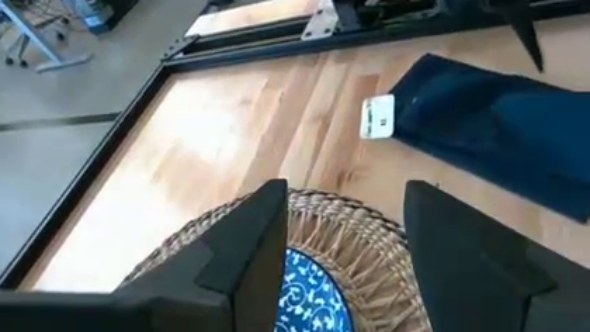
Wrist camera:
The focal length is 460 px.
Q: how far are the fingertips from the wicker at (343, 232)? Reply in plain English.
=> Measured from the fingertips, the wicker at (343, 232) is 32.0cm away.
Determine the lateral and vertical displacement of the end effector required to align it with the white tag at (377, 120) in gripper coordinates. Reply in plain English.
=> In the tool frame, pointing the fingers straight at the white tag at (377, 120) calls for a shift of 7.0cm right and 11.4cm down.
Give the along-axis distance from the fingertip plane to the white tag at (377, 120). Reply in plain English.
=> Along the tool axis, the white tag at (377, 120) sits beyond the tool tip by 38.0cm.
